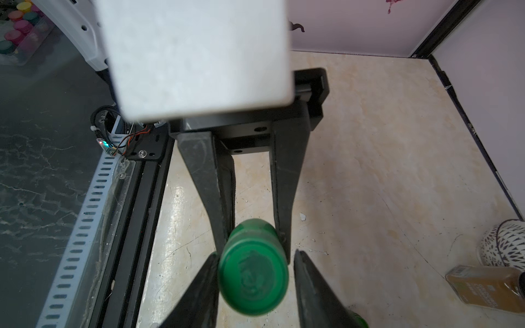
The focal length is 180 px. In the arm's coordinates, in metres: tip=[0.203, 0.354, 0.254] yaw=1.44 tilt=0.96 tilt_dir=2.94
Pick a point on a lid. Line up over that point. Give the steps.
Lid: pixel (252, 280)
Going straight down, the gripper lands at: (257, 262)
Error right in the picture ≈ -0.003 m
Error up in the picture ≈ -0.006 m
Picture right, in the arm's axes = (cos(yaw), sin(yaw)) = (cos(1.44), sin(1.44)) = (0.130, 0.991)
Picture up, in the arm's axes = (-sin(yaw), cos(yaw)) = (-0.991, 0.130)
Move = error right × picture right + error up × picture up = -0.003 × (0.130, 0.991) + (-0.006) × (-0.991, 0.130) = (0.006, -0.004) m
Target = tip + move = (0.203, 0.354) + (0.006, -0.004) = (0.209, 0.350) m
Distance to move = √(0.006² + (-0.004)²) = 0.007 m
Lined up already (within 0.02 m)? 0.007 < 0.02, so yes
